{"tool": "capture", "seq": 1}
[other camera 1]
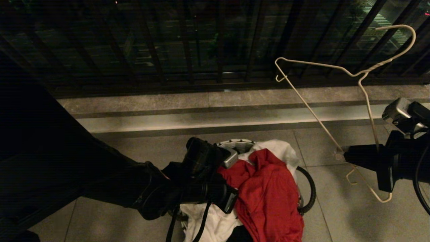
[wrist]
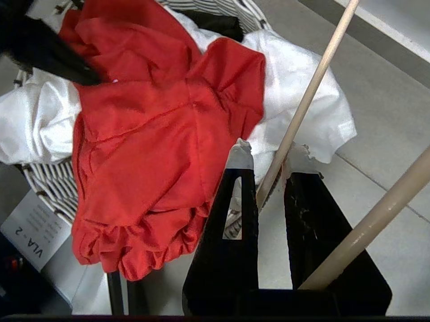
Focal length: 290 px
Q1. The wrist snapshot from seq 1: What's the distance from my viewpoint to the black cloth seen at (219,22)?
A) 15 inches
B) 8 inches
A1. A

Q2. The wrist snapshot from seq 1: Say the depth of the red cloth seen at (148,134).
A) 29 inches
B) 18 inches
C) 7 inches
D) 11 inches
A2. D

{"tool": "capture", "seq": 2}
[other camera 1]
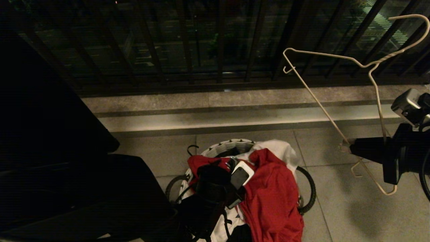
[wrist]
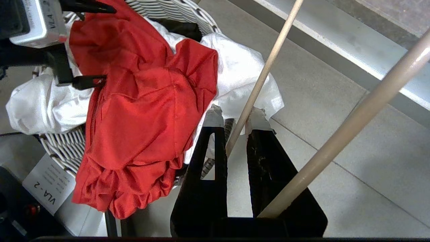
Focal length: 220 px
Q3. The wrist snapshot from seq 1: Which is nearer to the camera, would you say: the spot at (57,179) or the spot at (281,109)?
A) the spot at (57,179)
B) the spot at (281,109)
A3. B

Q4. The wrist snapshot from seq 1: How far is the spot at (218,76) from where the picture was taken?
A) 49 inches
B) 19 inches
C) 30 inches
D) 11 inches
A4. D

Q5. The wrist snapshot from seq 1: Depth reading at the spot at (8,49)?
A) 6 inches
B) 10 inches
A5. B

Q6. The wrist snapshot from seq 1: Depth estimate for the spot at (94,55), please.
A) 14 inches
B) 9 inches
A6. A

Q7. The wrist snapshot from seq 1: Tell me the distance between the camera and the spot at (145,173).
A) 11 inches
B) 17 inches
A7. A

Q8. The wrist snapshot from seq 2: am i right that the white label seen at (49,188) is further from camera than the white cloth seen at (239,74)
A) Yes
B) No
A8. A

